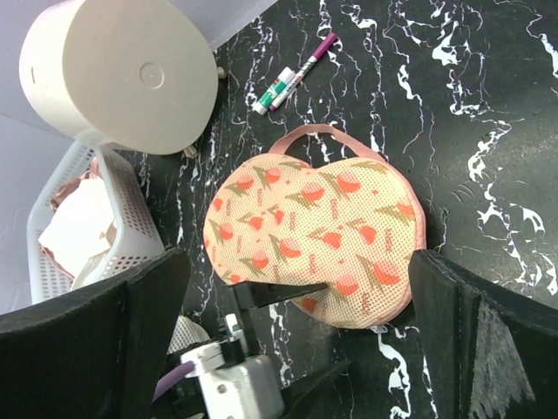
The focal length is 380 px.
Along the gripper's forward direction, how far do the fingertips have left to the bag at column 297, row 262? ~144mm.
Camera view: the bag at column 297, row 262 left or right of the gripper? Left.
